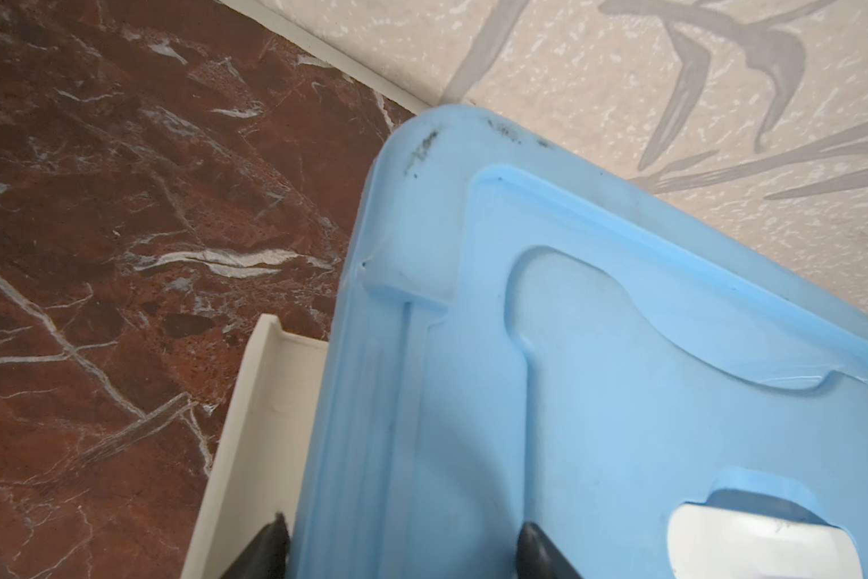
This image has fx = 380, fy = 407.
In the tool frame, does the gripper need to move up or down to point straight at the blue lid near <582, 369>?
up

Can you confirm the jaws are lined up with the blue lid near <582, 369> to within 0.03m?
no

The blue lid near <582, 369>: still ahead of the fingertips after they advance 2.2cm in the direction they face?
yes

